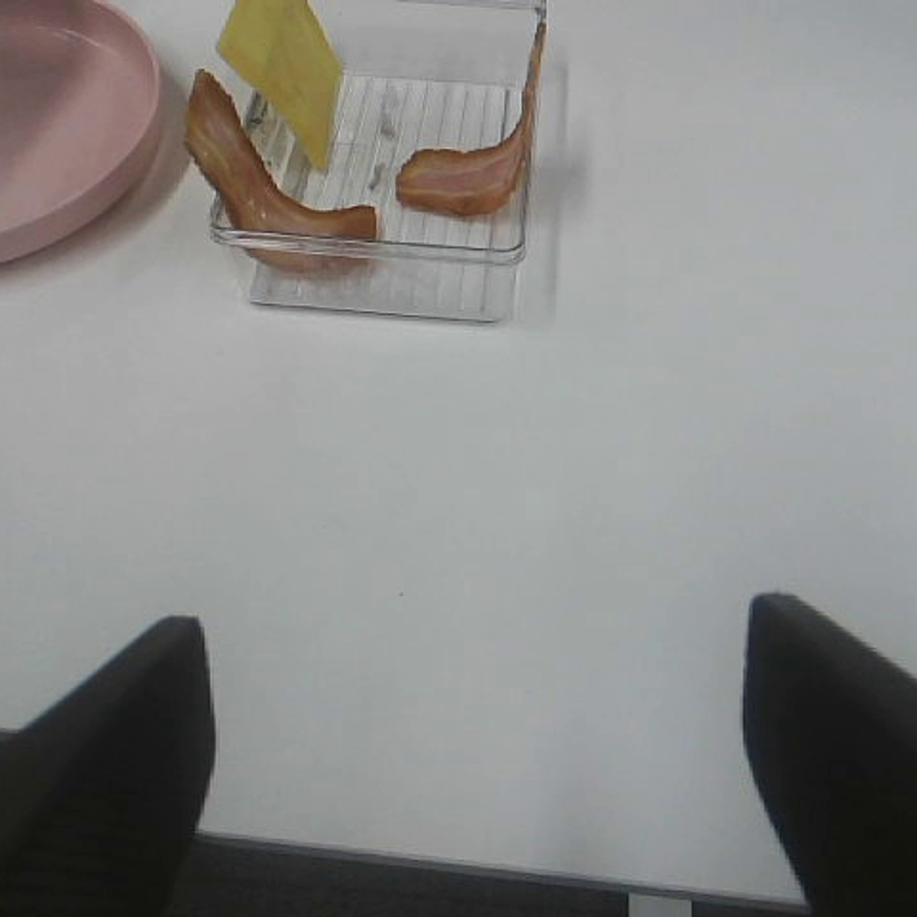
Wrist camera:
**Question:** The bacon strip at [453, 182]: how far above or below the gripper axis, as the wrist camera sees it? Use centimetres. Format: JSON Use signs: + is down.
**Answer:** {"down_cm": -1.7}

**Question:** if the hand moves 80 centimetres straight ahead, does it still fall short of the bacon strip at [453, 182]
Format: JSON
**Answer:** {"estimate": false}

